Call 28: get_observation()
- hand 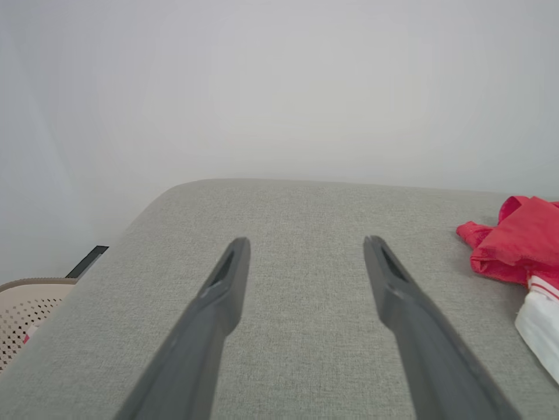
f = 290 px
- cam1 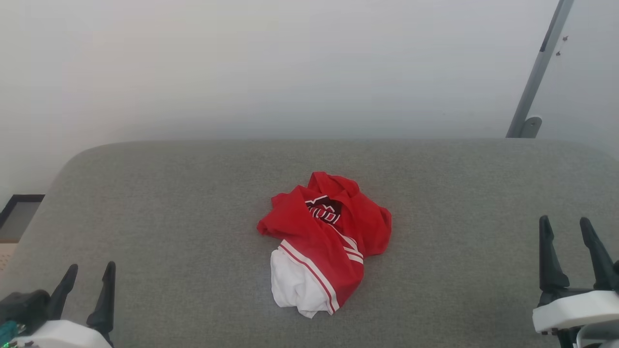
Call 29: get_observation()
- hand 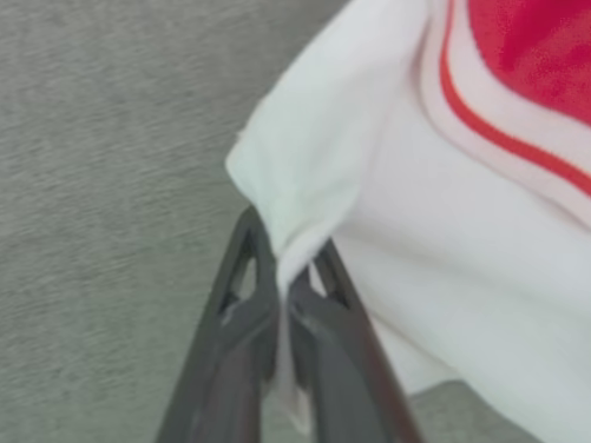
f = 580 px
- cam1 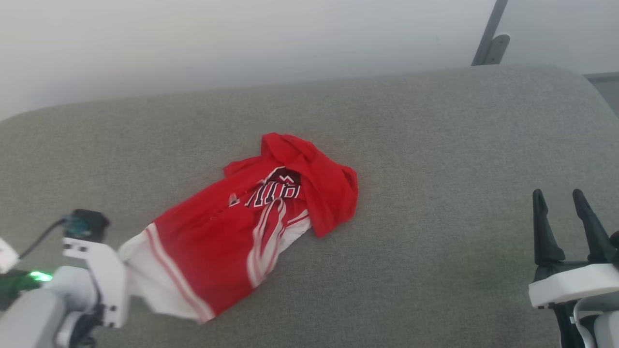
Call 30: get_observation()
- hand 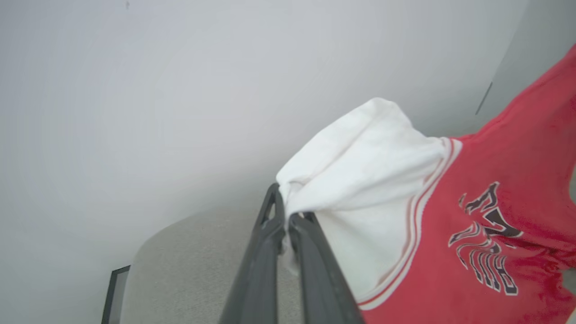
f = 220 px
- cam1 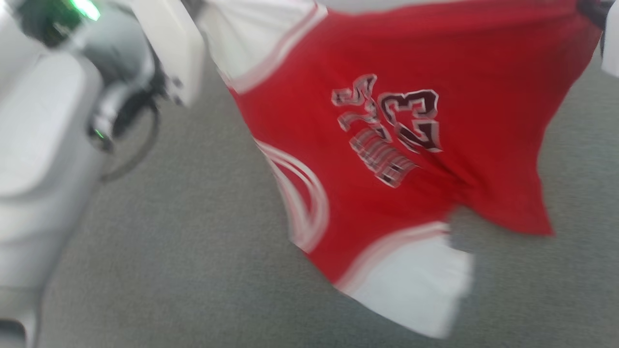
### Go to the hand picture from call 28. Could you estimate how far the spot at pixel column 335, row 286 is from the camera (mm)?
291

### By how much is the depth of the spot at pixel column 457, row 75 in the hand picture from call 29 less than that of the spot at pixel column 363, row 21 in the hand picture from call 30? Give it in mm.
260

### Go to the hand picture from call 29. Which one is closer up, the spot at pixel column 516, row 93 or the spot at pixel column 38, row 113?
spot at pixel column 516, row 93

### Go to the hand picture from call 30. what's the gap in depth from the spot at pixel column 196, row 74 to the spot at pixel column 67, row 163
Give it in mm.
61

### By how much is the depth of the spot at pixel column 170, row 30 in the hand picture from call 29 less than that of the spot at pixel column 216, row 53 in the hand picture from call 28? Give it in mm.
411

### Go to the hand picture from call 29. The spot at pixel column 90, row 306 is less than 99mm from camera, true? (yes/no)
No

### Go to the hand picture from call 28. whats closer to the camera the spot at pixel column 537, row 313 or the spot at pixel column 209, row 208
spot at pixel column 537, row 313

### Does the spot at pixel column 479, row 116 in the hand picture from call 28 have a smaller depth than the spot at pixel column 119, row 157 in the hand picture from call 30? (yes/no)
No

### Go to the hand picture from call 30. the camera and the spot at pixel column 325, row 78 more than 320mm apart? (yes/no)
Yes

